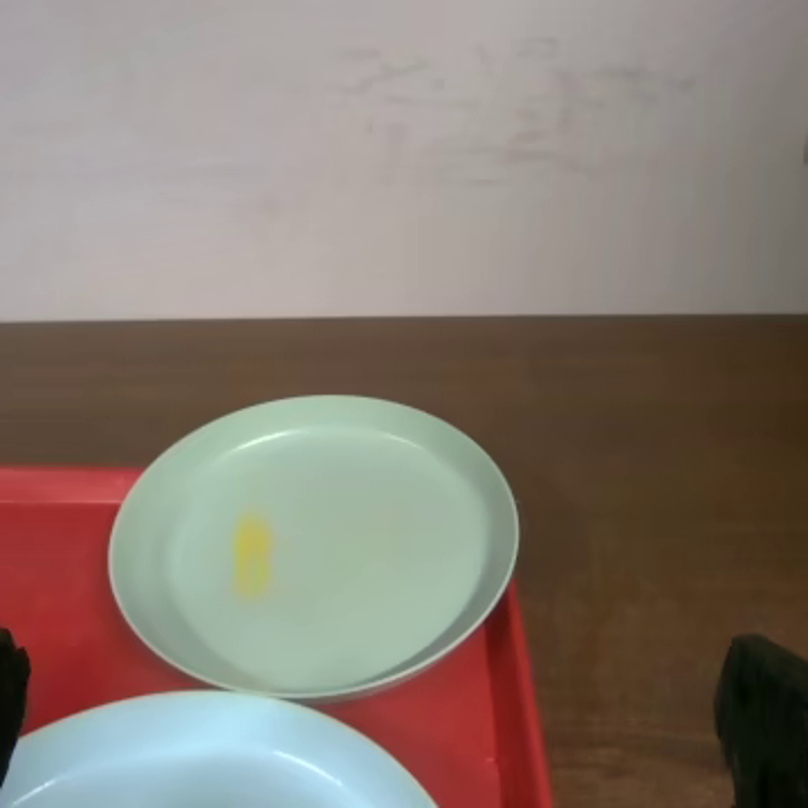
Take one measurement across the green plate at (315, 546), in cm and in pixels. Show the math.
Real size ≈ 18.3 cm
Opposite edges: (111, 547), (515, 547)
Size in the image = 515 − 111 = 404 px
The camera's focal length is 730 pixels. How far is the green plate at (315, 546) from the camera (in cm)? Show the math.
Distance from the camera = focal length × real size / size in the image = 730 × 18.3 / 404 = 33.1 cm
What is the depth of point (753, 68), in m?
0.52
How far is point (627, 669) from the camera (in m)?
0.30
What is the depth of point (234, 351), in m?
0.57
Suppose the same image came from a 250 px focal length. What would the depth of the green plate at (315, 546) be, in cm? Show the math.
Distance from the camera = focal length × real size / size in the image = 250 × 18.3 / 404 = 11.3 cm
